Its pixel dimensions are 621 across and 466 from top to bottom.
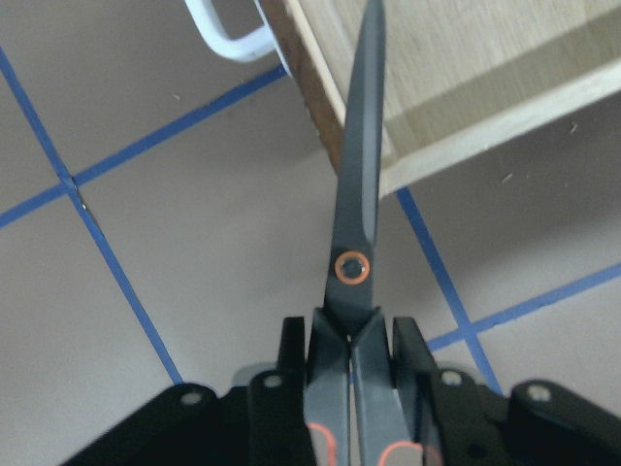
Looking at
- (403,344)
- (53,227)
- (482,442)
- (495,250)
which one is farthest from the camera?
(53,227)

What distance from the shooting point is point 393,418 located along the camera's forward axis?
0.131 m

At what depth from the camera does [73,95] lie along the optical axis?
349 mm

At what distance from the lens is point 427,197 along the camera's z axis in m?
0.337

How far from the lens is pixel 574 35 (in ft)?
0.854

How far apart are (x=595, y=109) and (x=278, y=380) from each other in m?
0.314

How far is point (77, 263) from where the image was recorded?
1.229 feet

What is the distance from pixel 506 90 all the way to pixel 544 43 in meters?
0.033

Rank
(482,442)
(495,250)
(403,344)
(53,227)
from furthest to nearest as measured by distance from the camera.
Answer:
(53,227)
(495,250)
(403,344)
(482,442)

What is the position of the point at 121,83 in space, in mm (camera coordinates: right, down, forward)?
(-149, -112, 344)

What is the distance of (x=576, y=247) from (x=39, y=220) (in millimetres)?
421

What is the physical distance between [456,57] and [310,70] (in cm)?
11.3

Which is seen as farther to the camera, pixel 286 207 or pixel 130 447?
pixel 286 207

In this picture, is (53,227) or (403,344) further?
(53,227)

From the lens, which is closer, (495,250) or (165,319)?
(495,250)

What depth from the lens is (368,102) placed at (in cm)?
13.7

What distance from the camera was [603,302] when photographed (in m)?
0.338

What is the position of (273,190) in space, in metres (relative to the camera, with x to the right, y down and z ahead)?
(-0.035, -0.031, 0.347)

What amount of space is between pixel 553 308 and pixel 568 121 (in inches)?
5.40

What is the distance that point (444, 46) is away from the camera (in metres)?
0.270

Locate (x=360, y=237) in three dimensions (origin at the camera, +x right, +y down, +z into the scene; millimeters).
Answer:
(13, 2, 139)

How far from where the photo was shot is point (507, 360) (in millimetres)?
353

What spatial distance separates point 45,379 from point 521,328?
15.85 inches
